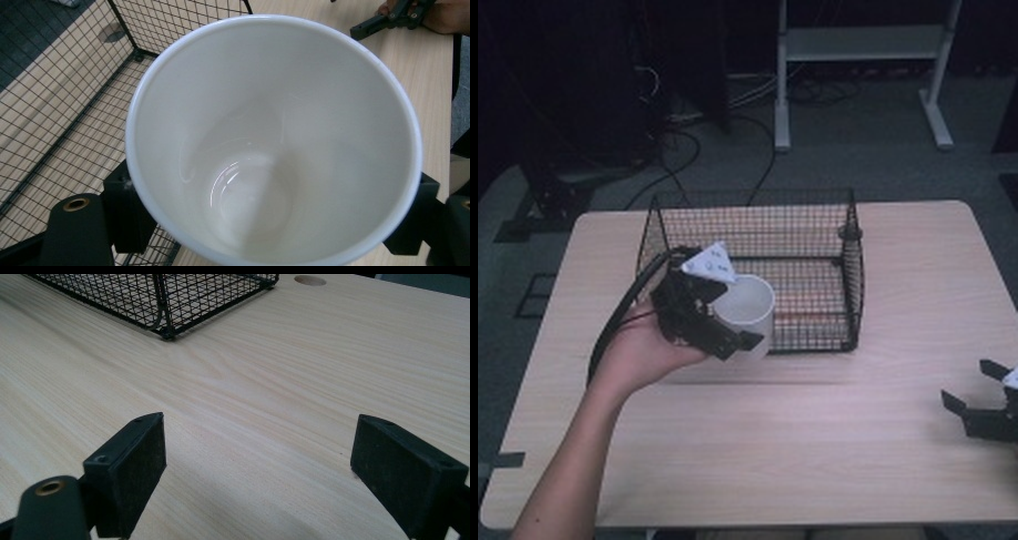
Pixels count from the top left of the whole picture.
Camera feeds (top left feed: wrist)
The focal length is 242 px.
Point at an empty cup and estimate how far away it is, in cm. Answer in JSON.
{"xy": [277, 138], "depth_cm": 10.1}
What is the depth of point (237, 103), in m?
0.088
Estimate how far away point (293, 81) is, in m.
0.077
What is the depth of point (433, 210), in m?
0.067
